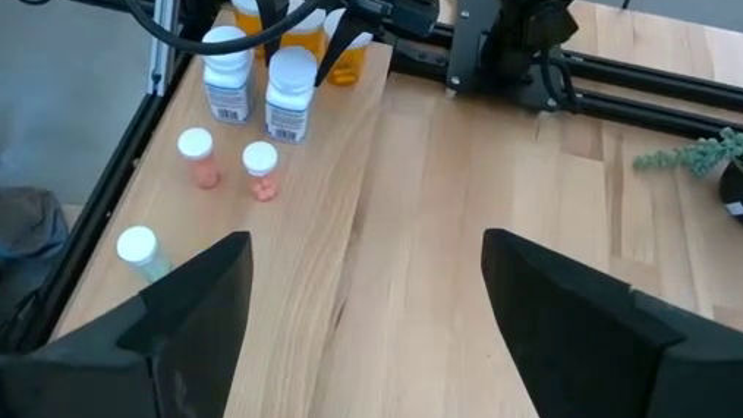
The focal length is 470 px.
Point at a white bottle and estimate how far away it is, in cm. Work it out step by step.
Position in the image: (293, 65)
Endpoints: (266, 91), (313, 97)
Apparent size = sqrt((313 - 266)^2 + (97 - 91)^2) = 47 px
Actual size ≈ 4.0 cm
Depth = focal length * actual size / apparent size = 470 * 4.0 / 47 = 40.0 cm
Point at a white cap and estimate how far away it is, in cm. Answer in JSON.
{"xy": [261, 157], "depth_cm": 36.6}
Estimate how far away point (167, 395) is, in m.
0.061
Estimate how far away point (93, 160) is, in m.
1.395
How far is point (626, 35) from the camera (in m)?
0.596
